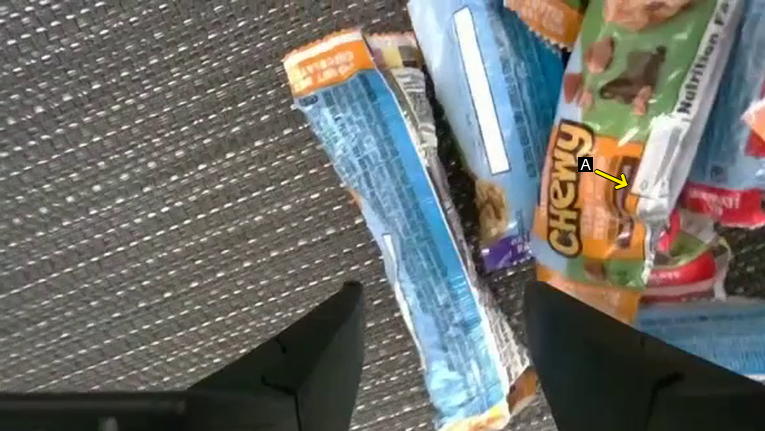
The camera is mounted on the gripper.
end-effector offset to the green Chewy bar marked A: Right 41mm, up 30mm, forward 5mm.
